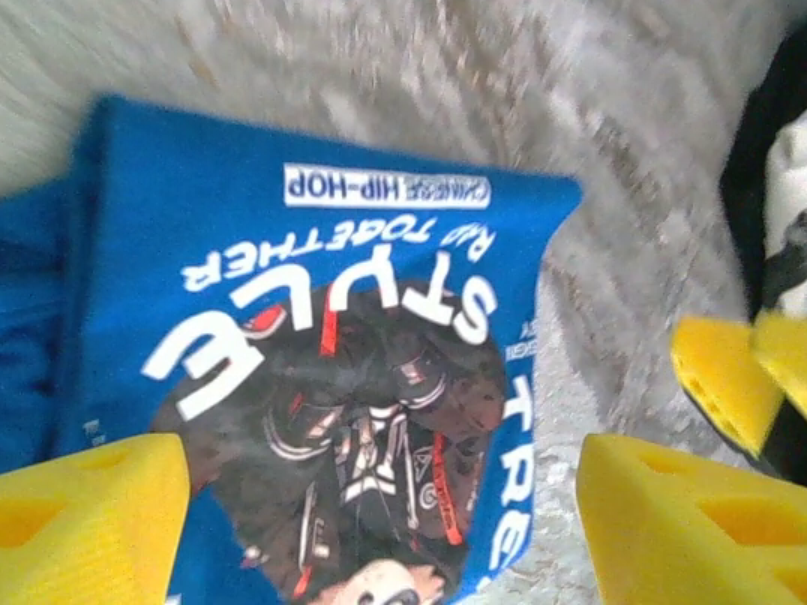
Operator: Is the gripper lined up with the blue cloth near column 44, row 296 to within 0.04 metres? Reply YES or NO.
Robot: NO
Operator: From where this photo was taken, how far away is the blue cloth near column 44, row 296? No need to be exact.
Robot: 0.17 metres
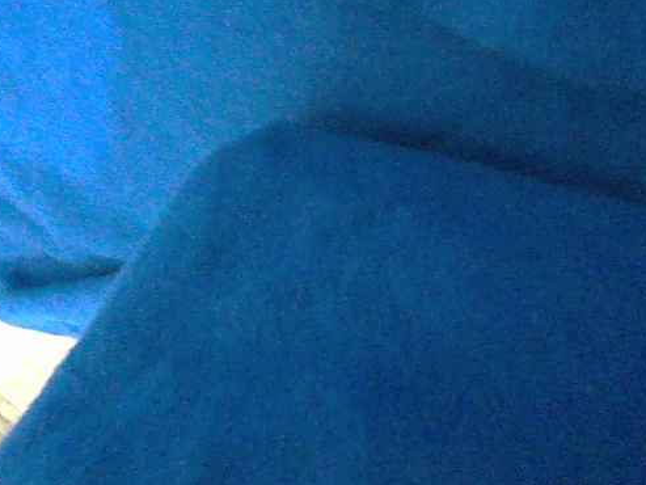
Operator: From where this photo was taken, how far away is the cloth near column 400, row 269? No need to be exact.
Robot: 0.06 metres
